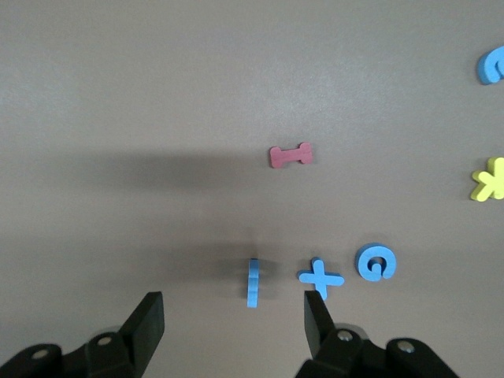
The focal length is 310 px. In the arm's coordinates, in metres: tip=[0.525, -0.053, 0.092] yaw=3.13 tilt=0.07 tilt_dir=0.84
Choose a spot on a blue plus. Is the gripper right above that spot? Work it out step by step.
Blue plus: pixel (321, 278)
Going straight down, the gripper lands at: (244, 242)
Gap right in the image ≈ 0.064 m
Gap up in the image ≈ -0.029 m
Image right, in the arm's axes = (cos(yaw), sin(yaw)) = (cos(3.13), sin(3.13)) = (-1.000, 0.012)
Image up, in the arm's axes = (-sin(yaw), cos(yaw)) = (-0.012, -1.000)
Move = gap right × image right + gap up × image up = 0.064 × (-1.000, 0.012) + (-0.029) × (-0.012, -1.000) = (-0.064, 0.030) m
New position = tip + move = (0.525, -0.053) + (-0.064, 0.030) = (0.461, -0.023) m
Distance to move = √((-0.064)² + 0.030²) = 0.071 m
Lined up (within 0.02 m)? 0.071 ≥ 0.02, so no
